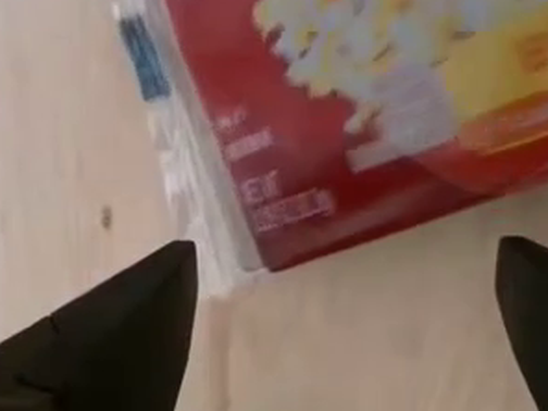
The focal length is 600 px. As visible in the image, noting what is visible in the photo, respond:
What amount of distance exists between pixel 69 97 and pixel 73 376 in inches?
4.35

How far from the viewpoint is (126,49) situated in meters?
0.15

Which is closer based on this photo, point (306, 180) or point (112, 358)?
point (112, 358)

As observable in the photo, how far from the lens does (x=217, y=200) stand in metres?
0.15

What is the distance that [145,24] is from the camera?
14.4cm

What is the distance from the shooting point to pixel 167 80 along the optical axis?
0.14 meters

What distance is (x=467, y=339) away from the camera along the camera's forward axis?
131mm

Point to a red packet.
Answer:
(484, 10)

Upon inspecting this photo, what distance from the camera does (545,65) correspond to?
0.10m

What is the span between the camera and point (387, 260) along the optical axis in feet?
0.44

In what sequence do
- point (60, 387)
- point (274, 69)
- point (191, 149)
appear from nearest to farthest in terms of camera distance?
point (60, 387) → point (274, 69) → point (191, 149)

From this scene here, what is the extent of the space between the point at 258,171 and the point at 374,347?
0.160 ft

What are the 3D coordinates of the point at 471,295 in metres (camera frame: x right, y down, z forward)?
(0.042, 0.019, 0.128)

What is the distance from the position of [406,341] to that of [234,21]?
80mm

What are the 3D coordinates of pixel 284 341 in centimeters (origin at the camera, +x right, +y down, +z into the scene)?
(0.3, 3.3, 14.9)

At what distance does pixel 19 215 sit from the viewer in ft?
0.57

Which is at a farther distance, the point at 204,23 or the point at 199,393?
the point at 199,393

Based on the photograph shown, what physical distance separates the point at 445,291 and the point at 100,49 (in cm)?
10.1
